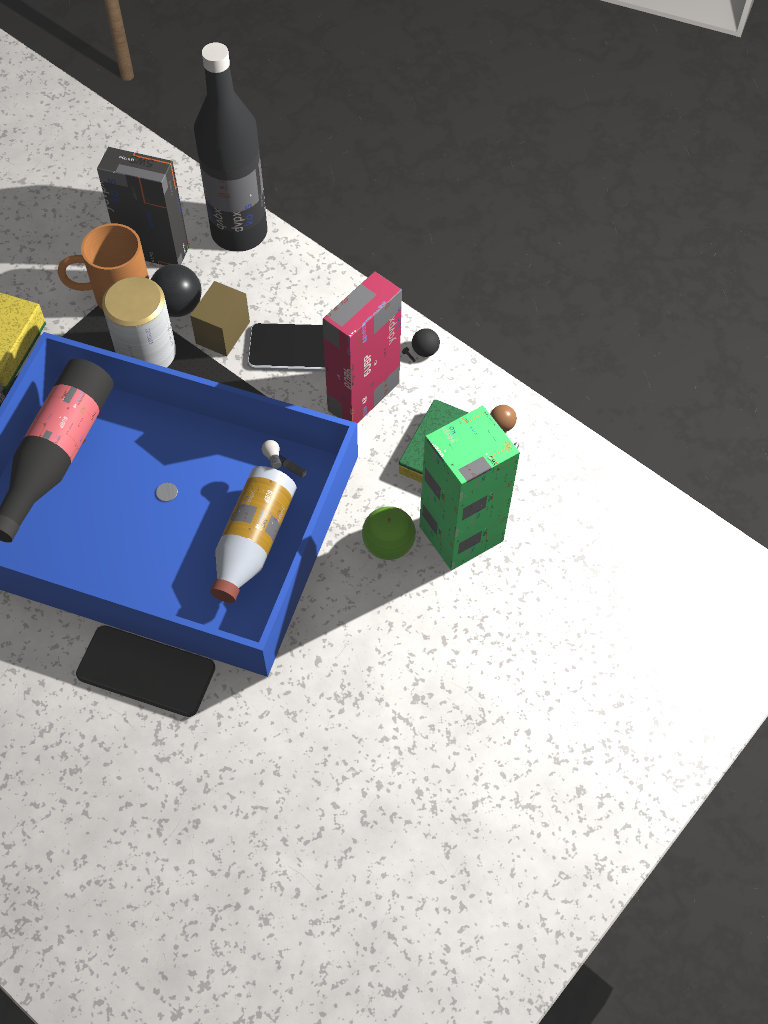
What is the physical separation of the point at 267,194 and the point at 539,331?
2.070 ft

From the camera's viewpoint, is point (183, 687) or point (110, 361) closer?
point (183, 687)

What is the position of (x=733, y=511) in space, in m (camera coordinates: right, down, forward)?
(0.614, -0.001, 2.298)

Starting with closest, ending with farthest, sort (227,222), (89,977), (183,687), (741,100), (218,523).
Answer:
1. (89,977)
2. (183,687)
3. (218,523)
4. (227,222)
5. (741,100)

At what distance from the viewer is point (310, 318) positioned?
5.507ft

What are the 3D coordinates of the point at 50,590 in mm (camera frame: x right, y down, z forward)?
(-366, 86, 1435)

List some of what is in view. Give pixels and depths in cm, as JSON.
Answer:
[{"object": "battery", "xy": [292, 467], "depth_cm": 155.5}, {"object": "phone", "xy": [146, 670], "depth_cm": 143.5}]

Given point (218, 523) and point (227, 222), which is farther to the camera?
point (227, 222)

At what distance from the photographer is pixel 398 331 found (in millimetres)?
1531

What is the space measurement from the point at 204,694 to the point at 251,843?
173mm

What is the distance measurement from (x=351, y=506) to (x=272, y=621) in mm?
214

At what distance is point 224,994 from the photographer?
1281 millimetres

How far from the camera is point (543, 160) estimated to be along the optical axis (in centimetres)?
269.4

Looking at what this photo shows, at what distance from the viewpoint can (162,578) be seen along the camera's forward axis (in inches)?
58.83

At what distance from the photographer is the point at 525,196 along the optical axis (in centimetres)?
264.6

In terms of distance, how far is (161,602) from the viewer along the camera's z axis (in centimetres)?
148.0

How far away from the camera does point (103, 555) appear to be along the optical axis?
1508 millimetres

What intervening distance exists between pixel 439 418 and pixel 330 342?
179mm
